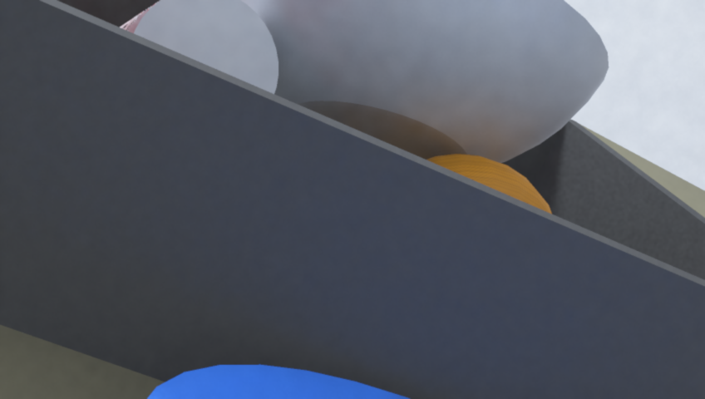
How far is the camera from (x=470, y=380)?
0.405 m

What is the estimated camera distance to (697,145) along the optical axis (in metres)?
3.292

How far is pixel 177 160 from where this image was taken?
366mm

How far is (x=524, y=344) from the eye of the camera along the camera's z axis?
40.6 centimetres

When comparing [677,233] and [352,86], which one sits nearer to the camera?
[352,86]

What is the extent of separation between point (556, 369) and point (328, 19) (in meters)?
0.134

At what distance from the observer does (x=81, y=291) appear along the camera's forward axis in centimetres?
37.1

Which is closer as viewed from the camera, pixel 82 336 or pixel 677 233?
pixel 82 336

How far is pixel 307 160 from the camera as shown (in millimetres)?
374

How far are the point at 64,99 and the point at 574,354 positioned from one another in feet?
0.491

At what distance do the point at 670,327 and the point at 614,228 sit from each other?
0.613 feet

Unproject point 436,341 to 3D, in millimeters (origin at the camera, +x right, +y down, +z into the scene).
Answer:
(21, 36, 399)

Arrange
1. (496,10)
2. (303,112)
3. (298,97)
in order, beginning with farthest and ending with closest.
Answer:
(298,97), (496,10), (303,112)

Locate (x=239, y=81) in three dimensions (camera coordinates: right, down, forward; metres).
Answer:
(-0.027, -0.028, 0.371)

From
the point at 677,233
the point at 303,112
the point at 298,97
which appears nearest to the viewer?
the point at 303,112

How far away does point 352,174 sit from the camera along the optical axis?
0.378 metres

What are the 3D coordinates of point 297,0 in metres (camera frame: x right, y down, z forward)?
(-0.017, -0.061, 0.480)

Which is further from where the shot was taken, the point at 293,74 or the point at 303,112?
the point at 293,74

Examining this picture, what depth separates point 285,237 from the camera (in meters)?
0.379

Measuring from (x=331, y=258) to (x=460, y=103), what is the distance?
0.385ft

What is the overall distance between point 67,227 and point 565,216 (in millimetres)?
312

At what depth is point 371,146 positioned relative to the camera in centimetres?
37.7
